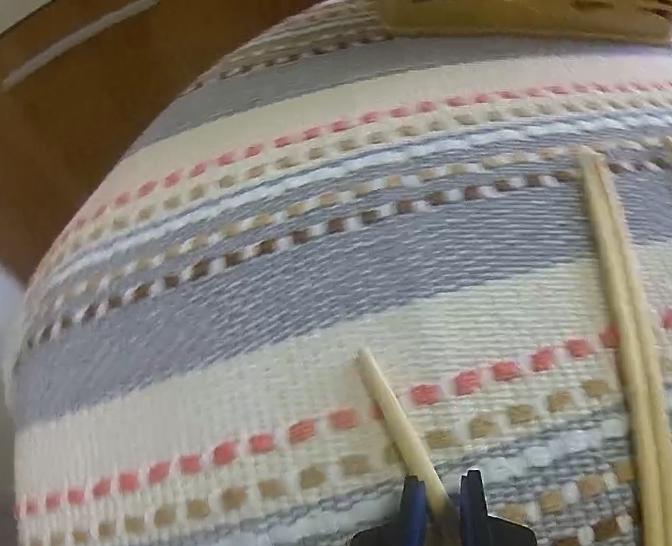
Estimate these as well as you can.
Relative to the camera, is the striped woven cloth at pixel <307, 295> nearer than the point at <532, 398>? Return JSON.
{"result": false}
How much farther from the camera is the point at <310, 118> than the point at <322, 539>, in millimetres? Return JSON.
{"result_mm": 88}
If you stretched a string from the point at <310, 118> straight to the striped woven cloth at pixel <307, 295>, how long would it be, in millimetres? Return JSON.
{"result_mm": 90}
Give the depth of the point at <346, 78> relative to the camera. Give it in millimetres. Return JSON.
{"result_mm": 217}
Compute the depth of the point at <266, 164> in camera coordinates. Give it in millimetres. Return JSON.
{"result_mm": 192}
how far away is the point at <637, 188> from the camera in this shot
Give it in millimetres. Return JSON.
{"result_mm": 160}
